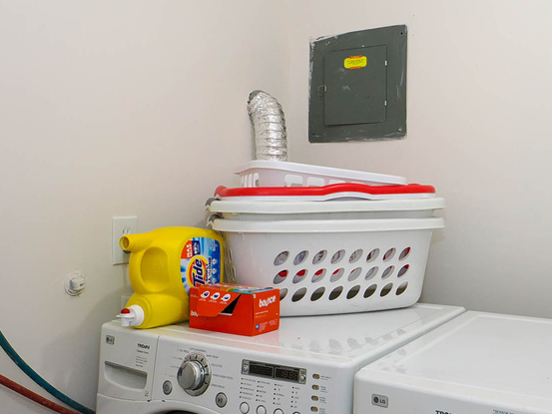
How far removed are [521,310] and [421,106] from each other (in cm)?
73

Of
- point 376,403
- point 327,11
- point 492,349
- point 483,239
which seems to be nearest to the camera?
point 376,403

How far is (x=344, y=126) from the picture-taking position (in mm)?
1973

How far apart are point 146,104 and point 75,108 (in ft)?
0.70

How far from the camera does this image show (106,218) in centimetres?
153

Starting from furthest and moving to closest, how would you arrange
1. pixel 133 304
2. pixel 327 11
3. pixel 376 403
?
pixel 327 11
pixel 133 304
pixel 376 403

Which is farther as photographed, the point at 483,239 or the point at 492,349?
the point at 483,239

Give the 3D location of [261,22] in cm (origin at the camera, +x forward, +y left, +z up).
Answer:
(202, 5, 66)

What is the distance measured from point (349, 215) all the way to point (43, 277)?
2.43 feet

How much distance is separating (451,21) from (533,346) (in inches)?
43.0

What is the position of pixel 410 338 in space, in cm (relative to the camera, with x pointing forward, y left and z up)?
(118, -30, -29)

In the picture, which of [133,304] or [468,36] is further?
[468,36]

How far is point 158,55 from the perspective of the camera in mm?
1655

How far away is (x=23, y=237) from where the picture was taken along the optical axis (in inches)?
53.9

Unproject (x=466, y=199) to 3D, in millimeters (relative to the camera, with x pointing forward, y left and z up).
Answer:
(1688, -604, 25)

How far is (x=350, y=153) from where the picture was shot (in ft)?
6.45

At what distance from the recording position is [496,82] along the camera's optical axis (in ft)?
5.33

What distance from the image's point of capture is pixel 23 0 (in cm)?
136

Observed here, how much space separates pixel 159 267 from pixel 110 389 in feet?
0.94

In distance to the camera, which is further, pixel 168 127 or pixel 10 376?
pixel 168 127

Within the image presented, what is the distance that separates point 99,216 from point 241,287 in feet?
1.54

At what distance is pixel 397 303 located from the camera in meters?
1.47

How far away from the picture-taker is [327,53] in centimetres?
202
